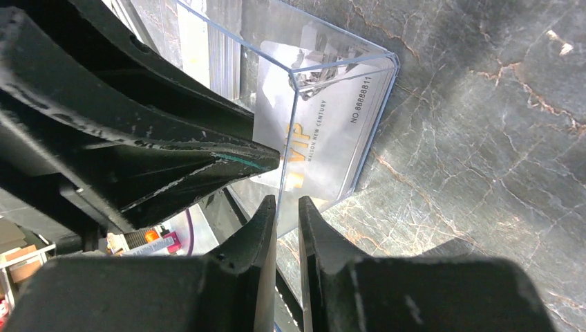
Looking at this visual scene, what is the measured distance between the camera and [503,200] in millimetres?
120

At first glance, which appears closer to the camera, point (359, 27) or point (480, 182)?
point (480, 182)

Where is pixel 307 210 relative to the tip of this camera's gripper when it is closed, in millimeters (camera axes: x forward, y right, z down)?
(-32, 8, 0)

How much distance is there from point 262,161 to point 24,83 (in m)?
0.10

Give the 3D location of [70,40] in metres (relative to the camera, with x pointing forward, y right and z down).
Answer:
(0.103, -0.077, -0.044)

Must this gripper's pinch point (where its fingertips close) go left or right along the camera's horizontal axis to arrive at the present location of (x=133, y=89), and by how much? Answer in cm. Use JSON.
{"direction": "left", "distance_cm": 6.5}

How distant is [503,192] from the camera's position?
119 millimetres

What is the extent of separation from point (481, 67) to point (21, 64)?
0.461ft

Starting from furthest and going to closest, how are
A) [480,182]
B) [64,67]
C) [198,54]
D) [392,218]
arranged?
[198,54]
[392,218]
[480,182]
[64,67]

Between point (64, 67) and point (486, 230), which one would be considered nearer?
point (64, 67)

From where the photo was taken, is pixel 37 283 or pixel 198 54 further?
pixel 198 54

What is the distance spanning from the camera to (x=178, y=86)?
0.13 meters

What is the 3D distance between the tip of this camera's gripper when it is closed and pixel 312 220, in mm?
44

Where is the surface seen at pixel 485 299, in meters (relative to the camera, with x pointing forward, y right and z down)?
(0.030, 0.020, 0.014)

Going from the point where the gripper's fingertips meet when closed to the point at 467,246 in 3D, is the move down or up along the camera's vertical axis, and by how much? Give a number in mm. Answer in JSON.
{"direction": "down", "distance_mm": 20}

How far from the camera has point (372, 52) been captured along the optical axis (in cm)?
14.2

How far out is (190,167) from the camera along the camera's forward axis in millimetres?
139

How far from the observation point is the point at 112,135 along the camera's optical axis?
93 millimetres

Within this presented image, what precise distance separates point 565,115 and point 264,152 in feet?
0.38

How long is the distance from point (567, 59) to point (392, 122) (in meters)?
0.07

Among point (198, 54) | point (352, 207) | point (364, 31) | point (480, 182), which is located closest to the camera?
point (480, 182)

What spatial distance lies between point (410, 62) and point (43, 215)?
15.7 cm

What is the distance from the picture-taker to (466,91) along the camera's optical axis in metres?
0.12

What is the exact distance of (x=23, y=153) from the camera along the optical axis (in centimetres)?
8.9

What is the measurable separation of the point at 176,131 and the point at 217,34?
132 millimetres

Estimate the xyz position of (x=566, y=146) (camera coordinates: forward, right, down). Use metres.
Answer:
(0.098, 0.092, -0.007)

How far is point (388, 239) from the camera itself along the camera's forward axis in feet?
0.58
